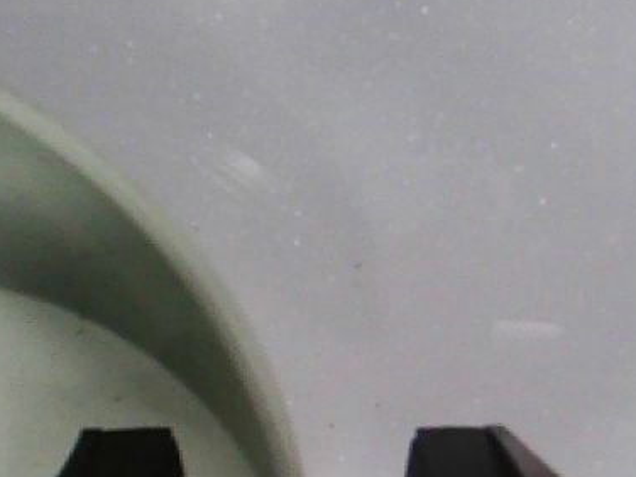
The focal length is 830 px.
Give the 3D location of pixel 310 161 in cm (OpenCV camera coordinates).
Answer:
(-0.1, -1.4, 15.4)

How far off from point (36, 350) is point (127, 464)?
0.06m

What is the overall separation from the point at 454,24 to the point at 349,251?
0.04 metres

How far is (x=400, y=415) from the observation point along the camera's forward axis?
0.15 m

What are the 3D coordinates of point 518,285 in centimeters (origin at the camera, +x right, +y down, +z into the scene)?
(3.6, 0.8, 15.1)

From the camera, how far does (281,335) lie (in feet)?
0.51

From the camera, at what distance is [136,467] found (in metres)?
0.10

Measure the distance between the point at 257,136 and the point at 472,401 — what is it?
0.206 feet

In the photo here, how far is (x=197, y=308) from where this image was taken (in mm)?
148

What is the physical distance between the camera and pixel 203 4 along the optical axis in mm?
155

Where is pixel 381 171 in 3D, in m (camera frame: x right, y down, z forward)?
(0.011, -0.012, 0.153)

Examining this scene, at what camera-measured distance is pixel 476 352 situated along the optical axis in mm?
153

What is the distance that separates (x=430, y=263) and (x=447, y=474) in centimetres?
5.8

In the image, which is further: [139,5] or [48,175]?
[139,5]

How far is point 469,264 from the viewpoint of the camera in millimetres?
152

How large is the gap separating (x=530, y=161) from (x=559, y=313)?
0.03 metres

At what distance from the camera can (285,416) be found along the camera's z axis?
15.7 centimetres

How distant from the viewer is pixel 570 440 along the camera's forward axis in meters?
0.15

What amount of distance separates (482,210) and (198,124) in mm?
55

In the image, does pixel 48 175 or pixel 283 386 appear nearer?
pixel 48 175

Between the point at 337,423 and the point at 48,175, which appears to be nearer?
the point at 48,175
